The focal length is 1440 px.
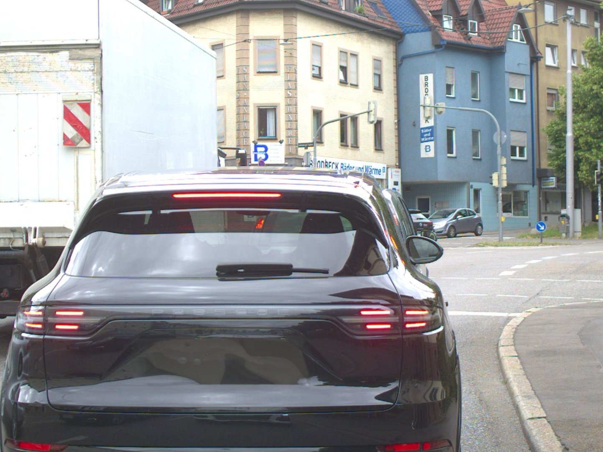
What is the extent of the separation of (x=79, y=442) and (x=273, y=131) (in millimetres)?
63970

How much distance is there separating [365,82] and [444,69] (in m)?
5.80

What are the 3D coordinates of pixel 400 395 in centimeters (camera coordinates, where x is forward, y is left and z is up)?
(558, -38, -65)

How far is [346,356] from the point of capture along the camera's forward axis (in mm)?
5521

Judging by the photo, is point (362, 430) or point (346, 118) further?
point (346, 118)

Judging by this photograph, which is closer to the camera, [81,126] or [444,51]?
[81,126]

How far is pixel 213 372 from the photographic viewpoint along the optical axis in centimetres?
552

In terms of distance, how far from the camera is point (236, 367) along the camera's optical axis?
18.0 feet

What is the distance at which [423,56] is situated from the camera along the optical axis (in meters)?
78.7

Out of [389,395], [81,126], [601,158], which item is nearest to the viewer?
[389,395]

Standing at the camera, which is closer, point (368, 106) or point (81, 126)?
point (81, 126)

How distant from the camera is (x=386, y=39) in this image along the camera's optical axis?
76565mm

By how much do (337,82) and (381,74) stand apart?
196 inches

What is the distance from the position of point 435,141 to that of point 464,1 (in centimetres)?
796

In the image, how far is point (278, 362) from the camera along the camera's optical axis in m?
5.52

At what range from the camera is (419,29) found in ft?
259

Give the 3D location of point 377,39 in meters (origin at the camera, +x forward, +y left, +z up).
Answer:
(75.79, -4.01, 9.77)

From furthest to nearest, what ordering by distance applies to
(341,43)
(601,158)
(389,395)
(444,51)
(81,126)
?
(444,51) → (341,43) → (601,158) → (81,126) → (389,395)

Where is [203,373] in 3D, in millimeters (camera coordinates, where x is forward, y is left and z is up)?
(5532, 378, -563)

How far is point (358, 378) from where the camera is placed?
5572 mm

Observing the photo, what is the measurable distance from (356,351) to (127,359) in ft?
3.03

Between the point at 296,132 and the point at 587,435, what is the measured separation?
60646mm

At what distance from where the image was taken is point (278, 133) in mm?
74242
